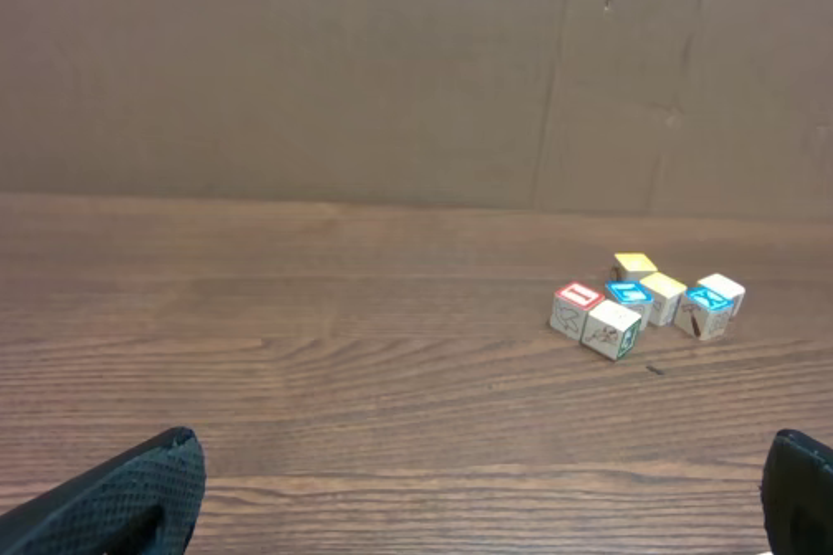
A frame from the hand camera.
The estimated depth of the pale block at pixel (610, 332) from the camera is 0.394m.
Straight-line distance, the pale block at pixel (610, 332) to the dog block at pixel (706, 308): 0.091m.
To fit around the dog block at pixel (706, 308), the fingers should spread 0.040m.
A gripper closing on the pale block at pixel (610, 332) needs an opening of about 0.039m.
